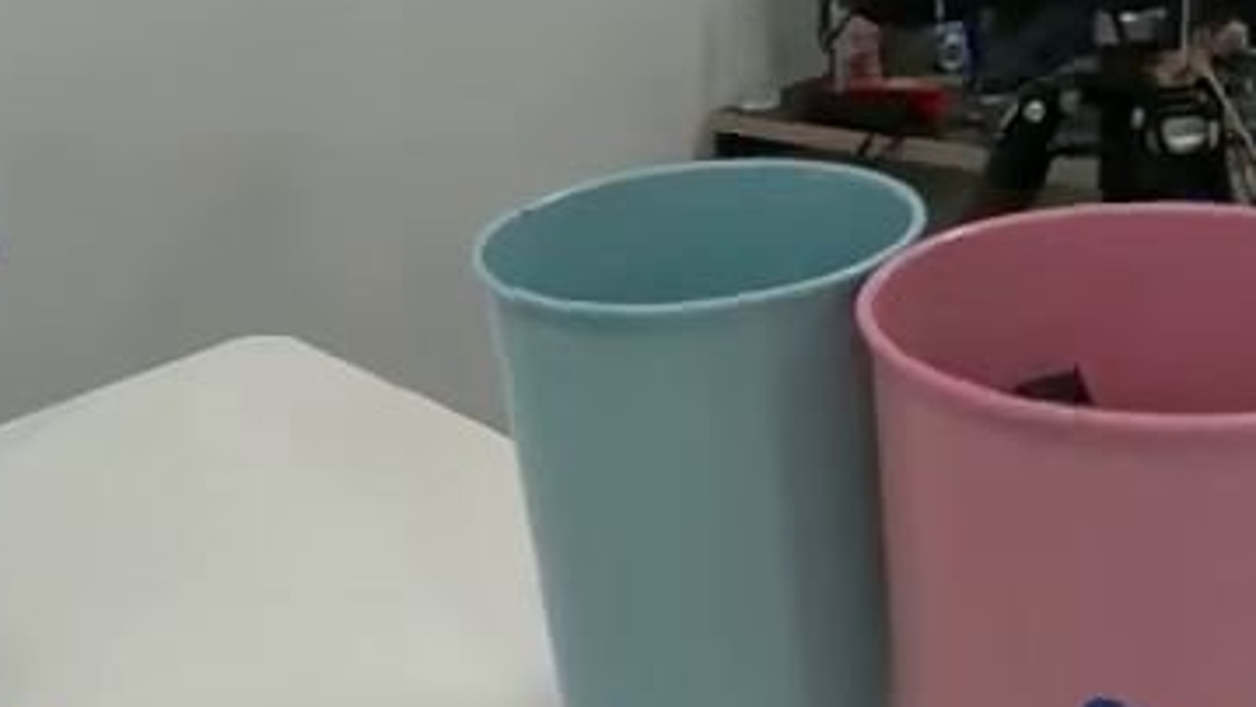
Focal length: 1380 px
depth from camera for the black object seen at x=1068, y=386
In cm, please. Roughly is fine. 46 centimetres
